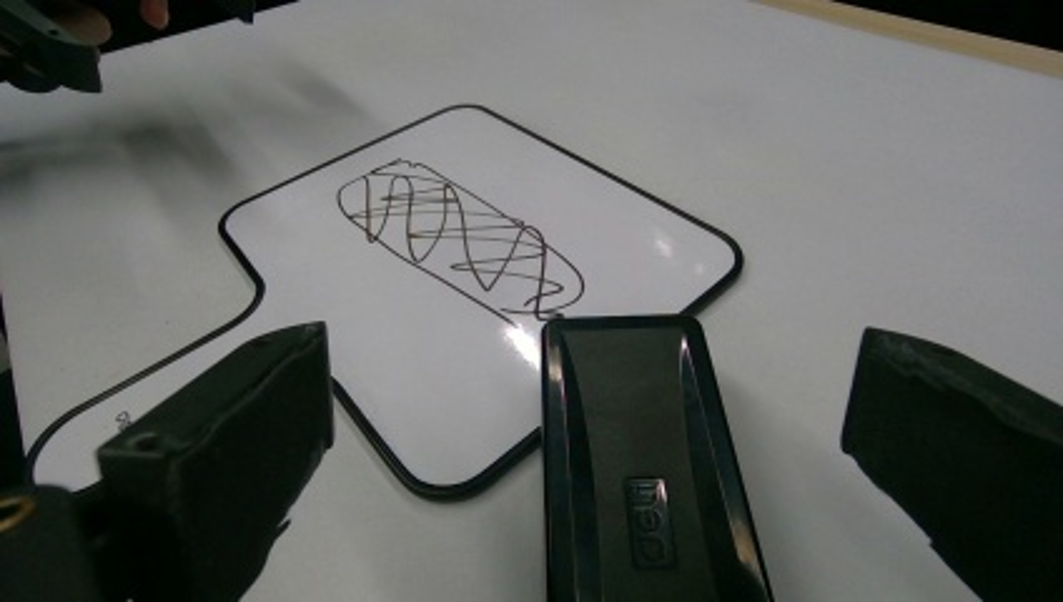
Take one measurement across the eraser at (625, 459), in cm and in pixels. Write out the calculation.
Real size: about 4.8 cm
Edge pixels: (546, 462), (736, 457)
Size in the image = sqrt((736 - 546)^2 + (462 - 457)^2) = 190 px
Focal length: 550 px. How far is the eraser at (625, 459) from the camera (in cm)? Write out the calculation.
Depth = focal length * real size / size in the image = 550 * 4.8 / 190 = 13.9 cm
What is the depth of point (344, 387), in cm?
19.4
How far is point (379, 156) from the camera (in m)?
0.299
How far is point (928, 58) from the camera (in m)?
0.331
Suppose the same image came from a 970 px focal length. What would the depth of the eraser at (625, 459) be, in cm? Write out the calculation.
Depth = focal length * real size / size in the image = 970 * 4.8 / 190 = 24.5 cm
